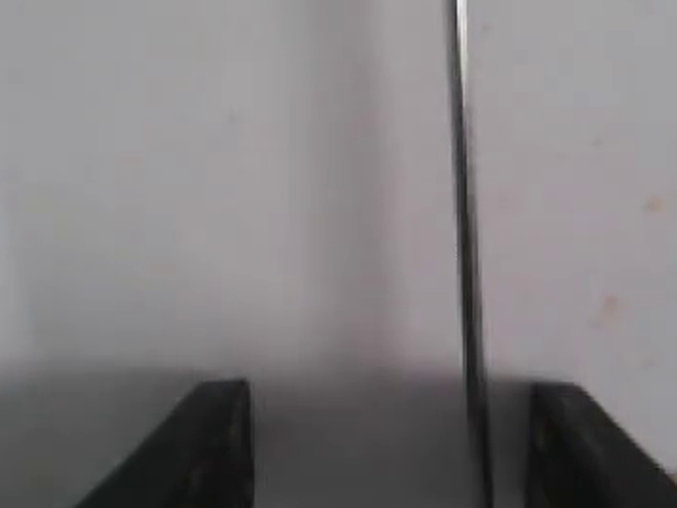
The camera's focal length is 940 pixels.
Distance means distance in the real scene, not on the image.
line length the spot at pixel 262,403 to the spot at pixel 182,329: 1.5cm
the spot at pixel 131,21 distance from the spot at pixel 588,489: 7.1cm
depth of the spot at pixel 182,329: 12.4cm
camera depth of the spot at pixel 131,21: 10.9cm
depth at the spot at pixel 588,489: 9.1cm
